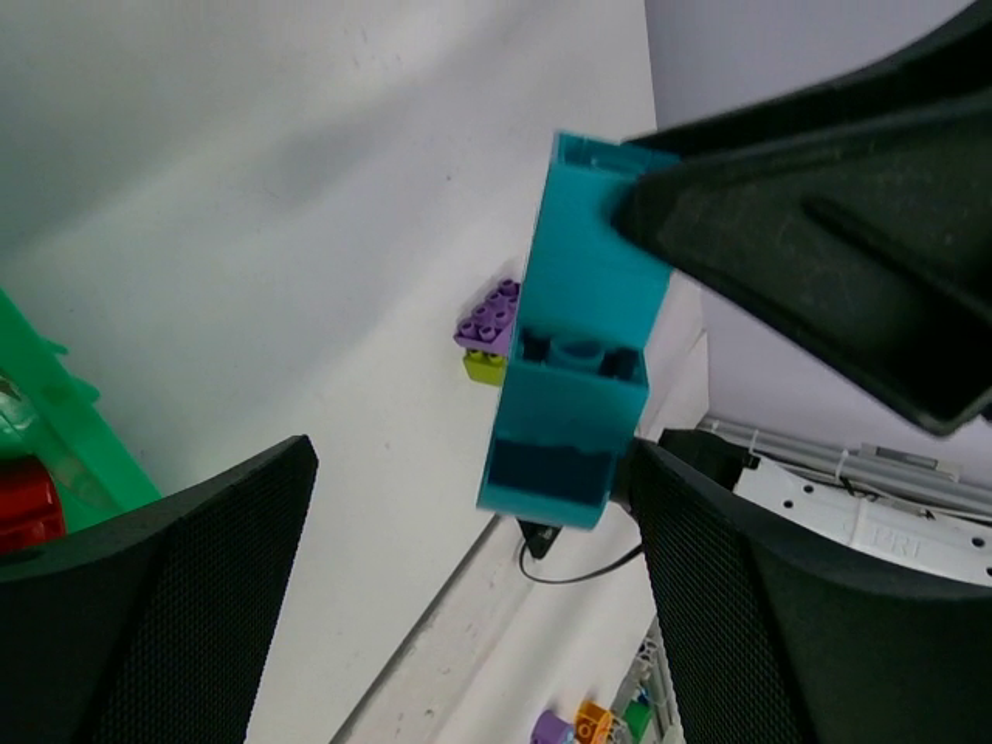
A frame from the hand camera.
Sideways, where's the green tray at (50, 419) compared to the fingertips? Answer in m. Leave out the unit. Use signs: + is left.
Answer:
0.105
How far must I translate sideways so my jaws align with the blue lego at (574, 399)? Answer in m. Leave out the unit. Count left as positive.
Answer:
-0.024
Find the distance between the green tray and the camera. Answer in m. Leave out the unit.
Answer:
0.150
